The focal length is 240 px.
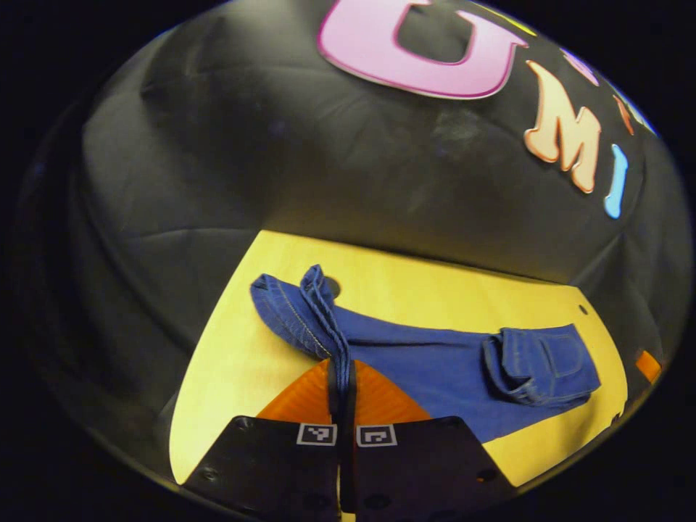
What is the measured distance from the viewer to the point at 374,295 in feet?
1.210

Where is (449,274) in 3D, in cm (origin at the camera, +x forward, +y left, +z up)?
(45.6, -21.3, -3.1)

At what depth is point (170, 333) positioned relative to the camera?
0.492m

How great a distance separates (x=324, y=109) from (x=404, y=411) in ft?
1.219

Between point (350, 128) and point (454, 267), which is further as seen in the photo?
point (454, 267)

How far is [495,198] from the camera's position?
35.1 cm

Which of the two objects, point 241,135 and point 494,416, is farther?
point 241,135

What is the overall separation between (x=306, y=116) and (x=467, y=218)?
0.337m

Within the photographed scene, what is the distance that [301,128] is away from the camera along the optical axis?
0.283m

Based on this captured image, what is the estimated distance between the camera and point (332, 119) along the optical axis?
273mm

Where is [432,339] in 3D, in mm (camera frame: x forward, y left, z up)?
(282, -114, -120)

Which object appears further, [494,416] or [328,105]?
[328,105]

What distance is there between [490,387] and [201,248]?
573 mm

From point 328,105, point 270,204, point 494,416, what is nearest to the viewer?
point 494,416

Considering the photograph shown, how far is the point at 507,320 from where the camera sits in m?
0.366

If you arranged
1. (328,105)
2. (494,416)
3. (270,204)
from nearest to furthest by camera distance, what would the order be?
(494,416) → (328,105) → (270,204)

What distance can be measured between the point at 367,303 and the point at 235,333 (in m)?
0.200

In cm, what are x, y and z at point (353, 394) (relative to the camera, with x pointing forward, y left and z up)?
(9.7, -0.3, -7.5)

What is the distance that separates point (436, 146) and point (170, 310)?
0.719 metres

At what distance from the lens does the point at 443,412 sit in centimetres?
19.5

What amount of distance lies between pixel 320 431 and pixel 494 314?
1.426 ft

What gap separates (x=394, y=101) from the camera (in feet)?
0.807

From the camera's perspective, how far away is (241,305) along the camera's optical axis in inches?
11.60
